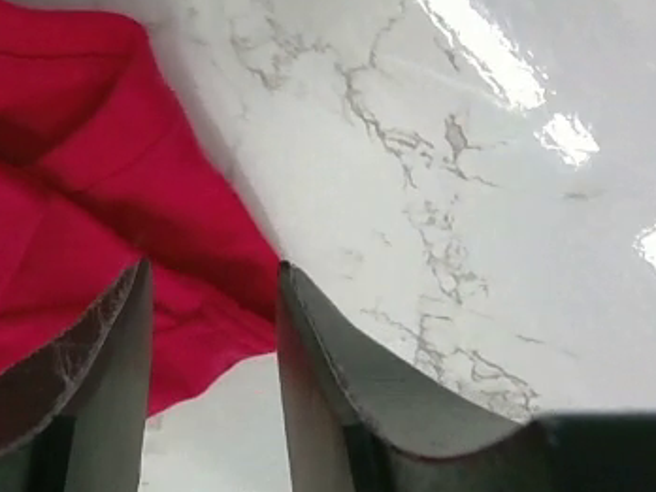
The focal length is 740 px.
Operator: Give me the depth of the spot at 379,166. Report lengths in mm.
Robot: 208 mm
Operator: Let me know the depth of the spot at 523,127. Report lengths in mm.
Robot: 205 mm
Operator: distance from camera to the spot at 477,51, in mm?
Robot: 193 mm
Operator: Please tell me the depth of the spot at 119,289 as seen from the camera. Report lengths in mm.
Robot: 128 mm
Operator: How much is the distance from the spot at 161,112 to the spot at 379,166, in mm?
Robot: 62 mm
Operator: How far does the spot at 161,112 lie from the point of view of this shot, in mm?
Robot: 187 mm
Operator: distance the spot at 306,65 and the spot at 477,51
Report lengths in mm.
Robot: 44 mm
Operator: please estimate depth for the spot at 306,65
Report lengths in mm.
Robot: 191 mm
